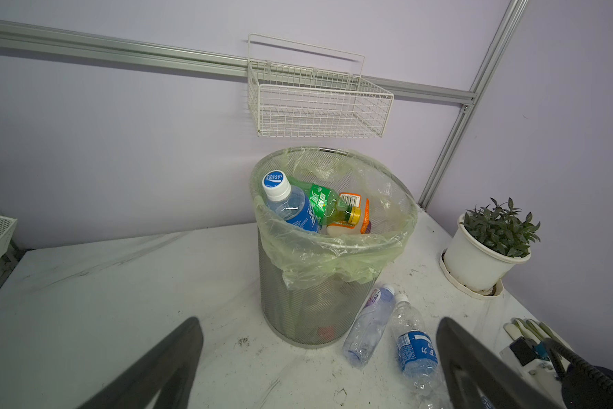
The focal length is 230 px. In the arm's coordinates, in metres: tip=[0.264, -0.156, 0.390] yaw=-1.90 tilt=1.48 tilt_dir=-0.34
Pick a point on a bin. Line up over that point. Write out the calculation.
Bin: at (319, 272)
Where the gripper would land: below the picture
Error right in the picture ≈ 0.023 m
Error up in the picture ≈ 0.141 m
Picture right, in the arm's axes = (cos(yaw), sin(yaw)) = (cos(-1.90), sin(-1.90)) = (-0.323, -0.946)
Picture up, in the arm's axes = (-sin(yaw), cos(yaw)) = (0.946, -0.323)
Move = error right × picture right + error up × picture up = 0.023 × (-0.323, -0.946) + 0.141 × (0.946, -0.323) = (0.126, -0.067) m
New position = tip + move = (0.264, -0.156) + (0.126, -0.067) = (0.390, -0.223) m
Distance to move = √(0.126² + (-0.067)²) = 0.143 m
Lined up already (within 0.02 m)? 0.143 ≥ 0.02, so no
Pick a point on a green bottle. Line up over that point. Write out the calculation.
Green bottle: at (333, 210)
Where the gripper would land: below the picture
Error right in the picture ≈ 0.047 m
Error up in the picture ≈ 0.269 m
Picture right, in the arm's axes = (cos(yaw), sin(yaw)) = (cos(-1.90), sin(-1.90)) = (-0.323, -0.946)
Picture up, in the arm's axes = (-sin(yaw), cos(yaw)) = (0.946, -0.323)
Move = error right × picture right + error up × picture up = 0.047 × (-0.323, -0.946) + 0.269 × (0.946, -0.323) = (0.239, -0.131) m
New position = tip + move = (0.264, -0.156) + (0.239, -0.131) = (0.503, -0.287) m
Distance to move = √(0.239² + (-0.131)²) = 0.273 m
Lined up already (within 0.02 m)? 0.273 ≥ 0.02, so no
